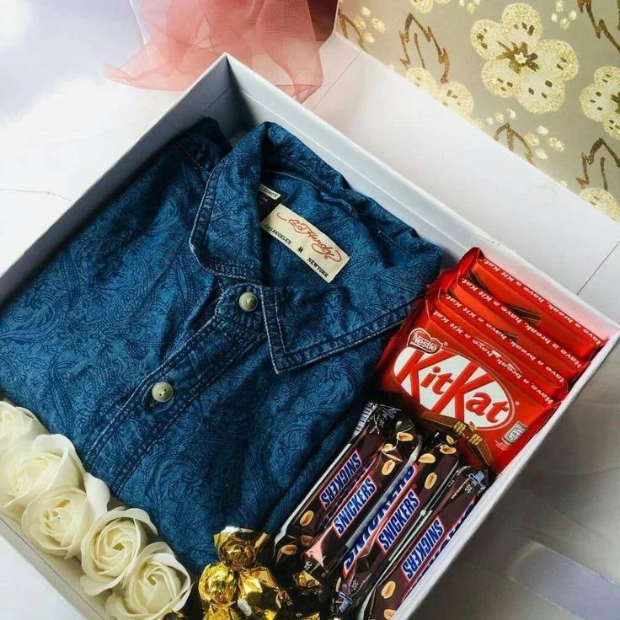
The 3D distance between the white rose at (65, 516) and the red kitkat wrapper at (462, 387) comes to 26.0 cm.
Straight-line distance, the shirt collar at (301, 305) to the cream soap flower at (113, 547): 19.3 cm.
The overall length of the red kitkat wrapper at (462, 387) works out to 10.5 cm.
